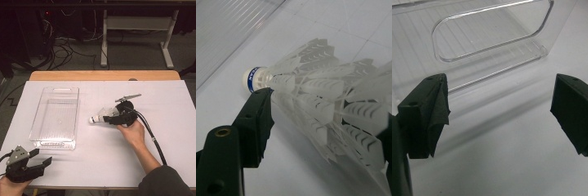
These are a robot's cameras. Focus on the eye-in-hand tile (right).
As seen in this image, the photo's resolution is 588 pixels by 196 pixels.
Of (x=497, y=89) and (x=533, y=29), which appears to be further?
(x=533, y=29)

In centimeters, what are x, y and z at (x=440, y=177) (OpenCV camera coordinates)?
(-3.2, 5.1, 11.5)

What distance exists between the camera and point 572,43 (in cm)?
20.6

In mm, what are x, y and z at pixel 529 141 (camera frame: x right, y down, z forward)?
(31, 33, 136)

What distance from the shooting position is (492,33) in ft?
0.64

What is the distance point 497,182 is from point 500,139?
30 millimetres

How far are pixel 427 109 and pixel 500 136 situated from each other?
71mm

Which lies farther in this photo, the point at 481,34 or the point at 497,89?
the point at 481,34

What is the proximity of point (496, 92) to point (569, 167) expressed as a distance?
8.1 cm

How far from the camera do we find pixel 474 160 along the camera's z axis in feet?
0.41

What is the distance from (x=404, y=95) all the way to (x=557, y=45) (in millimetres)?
165

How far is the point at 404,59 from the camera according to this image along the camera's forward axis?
0.516 ft

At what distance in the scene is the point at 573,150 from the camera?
5.39 inches

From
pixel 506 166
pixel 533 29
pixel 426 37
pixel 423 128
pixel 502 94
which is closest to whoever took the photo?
pixel 423 128

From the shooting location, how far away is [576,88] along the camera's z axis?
8.5cm

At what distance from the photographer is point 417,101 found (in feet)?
0.24

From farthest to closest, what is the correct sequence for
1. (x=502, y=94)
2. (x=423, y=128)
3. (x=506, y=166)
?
(x=502, y=94)
(x=506, y=166)
(x=423, y=128)

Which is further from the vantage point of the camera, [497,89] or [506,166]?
[497,89]

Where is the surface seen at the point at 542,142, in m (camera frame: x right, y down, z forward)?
(0.040, 0.035, 0.137)

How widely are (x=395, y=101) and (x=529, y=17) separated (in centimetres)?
17.9

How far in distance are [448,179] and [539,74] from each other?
0.12 m

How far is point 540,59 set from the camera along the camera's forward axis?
0.18 meters

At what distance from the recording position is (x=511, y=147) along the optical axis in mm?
132
